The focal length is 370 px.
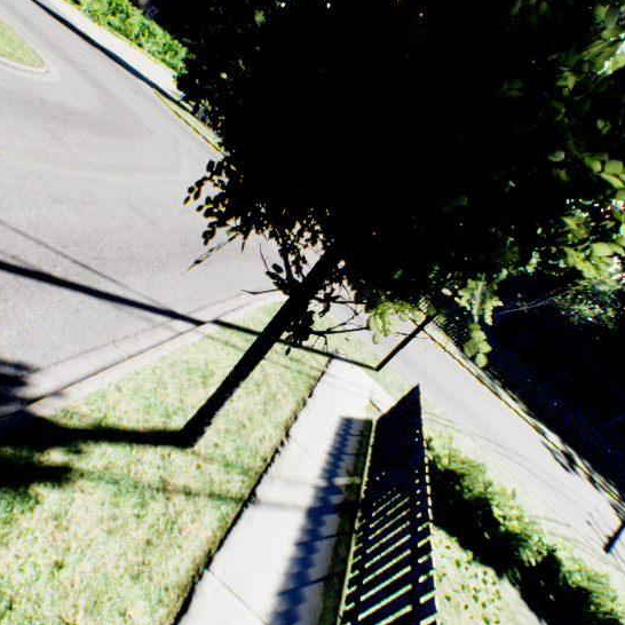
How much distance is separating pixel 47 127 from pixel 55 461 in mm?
8209

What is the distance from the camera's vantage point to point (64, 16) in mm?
20222

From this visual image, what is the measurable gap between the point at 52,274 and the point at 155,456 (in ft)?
9.50

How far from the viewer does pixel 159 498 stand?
3.25 m

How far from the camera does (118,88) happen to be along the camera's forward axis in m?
15.5

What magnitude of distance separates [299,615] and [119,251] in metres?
5.74

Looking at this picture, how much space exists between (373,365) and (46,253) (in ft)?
24.9

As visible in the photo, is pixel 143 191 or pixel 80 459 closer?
pixel 80 459

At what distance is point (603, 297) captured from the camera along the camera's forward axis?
6925 cm

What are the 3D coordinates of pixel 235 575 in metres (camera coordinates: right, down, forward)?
(-0.70, 2.37, 3.18)

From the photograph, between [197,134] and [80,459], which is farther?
[197,134]

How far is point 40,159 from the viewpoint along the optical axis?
6710 millimetres

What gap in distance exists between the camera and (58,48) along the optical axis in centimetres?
1406

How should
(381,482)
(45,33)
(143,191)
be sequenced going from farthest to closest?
(45,33) > (143,191) > (381,482)

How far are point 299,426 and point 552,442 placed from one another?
1884cm

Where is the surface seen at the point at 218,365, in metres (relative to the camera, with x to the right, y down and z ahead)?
(-1.41, 0.80, 5.35)

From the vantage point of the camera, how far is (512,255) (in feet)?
9.11

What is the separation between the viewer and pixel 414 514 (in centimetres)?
395

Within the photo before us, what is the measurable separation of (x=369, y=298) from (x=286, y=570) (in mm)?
2887

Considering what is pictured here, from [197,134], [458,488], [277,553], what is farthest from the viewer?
[197,134]

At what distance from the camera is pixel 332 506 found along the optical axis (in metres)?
4.69

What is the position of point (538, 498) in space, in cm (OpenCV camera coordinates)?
(643, 533, 1051)
